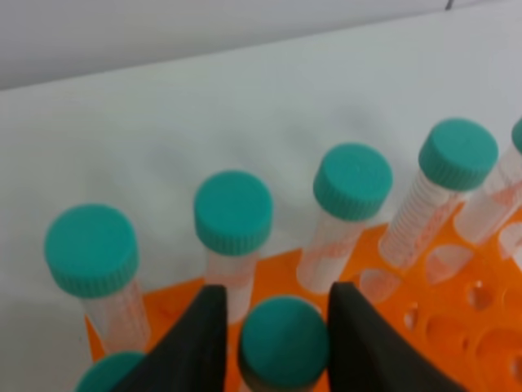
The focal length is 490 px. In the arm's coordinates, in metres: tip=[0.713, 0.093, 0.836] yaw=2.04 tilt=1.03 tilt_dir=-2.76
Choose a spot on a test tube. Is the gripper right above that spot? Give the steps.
Test tube: at (284, 341)
Spot straight below the gripper: (279, 319)
Error right in the picture ≈ -0.001 m
Error up in the picture ≈ -0.011 m
Picture right, in the arm's axes = (cos(yaw), sin(yaw)) = (cos(2.04), sin(2.04)) = (-0.452, 0.892)
Picture up, in the arm's axes = (-sin(yaw), cos(yaw)) = (-0.892, -0.452)
Move = error right * picture right + error up * picture up = -0.001 * (-0.452, 0.892) + (-0.011) * (-0.892, -0.452) = (0.010, 0.004) m
Target = tip + move = (0.713, 0.093) + (0.010, 0.004) = (0.723, 0.097) m
Length of the move = sqrt(0.010^2 + 0.004^2) = 0.011 m
Lined up (within 0.02 m)? 0.011 < 0.02, so yes
